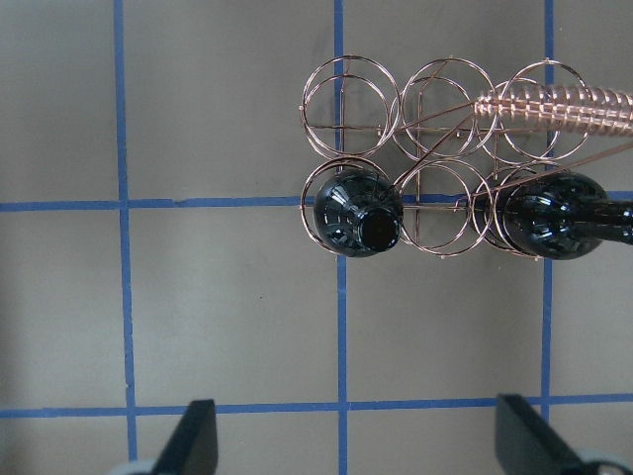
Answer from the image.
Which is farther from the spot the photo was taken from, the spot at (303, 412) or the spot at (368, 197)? The spot at (303, 412)
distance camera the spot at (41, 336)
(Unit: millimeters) ~522 millimetres
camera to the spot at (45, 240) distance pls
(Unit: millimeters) ~516 millimetres
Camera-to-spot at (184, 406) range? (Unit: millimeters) ~530 millimetres
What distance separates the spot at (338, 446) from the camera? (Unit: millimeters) ~535 millimetres
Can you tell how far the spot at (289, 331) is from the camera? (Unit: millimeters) ~526 millimetres
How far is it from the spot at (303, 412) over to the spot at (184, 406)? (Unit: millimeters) ~137 millimetres
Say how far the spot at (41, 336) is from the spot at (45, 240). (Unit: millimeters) ~110 millimetres
